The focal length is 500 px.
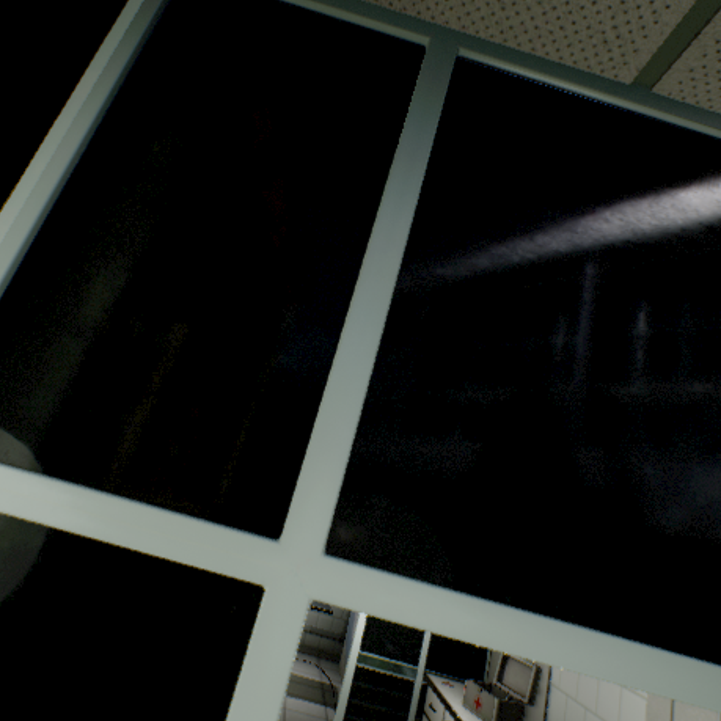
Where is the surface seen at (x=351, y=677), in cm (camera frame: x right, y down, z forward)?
(-9, 308, 506)

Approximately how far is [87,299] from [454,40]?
1040mm

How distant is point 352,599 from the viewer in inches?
33.1

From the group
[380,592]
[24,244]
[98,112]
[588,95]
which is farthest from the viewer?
[588,95]

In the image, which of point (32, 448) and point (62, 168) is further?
point (62, 168)

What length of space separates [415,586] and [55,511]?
1.96 ft

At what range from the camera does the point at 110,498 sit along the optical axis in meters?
0.84

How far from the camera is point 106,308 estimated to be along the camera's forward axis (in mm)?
948

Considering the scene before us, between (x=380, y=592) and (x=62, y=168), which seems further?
(x=62, y=168)

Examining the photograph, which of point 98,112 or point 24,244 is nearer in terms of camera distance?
point 24,244

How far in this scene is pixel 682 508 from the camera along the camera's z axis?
98 centimetres

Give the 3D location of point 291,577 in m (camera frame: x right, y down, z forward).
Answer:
(-0.11, 0.35, 0.84)

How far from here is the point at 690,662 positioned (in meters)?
0.88

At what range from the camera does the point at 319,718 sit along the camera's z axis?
5.89 m

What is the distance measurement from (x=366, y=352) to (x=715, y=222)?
92cm

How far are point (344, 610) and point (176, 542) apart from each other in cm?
860

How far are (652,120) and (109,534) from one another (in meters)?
1.51

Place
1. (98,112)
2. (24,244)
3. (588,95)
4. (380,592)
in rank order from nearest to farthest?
(380,592)
(24,244)
(98,112)
(588,95)

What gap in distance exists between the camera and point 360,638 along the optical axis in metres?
5.16

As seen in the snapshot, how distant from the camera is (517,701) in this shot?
418 cm

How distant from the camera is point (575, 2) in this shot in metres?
1.08

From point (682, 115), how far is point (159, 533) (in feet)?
4.90

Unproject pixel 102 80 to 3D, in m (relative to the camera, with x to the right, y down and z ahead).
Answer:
(-0.55, -0.60, 1.05)
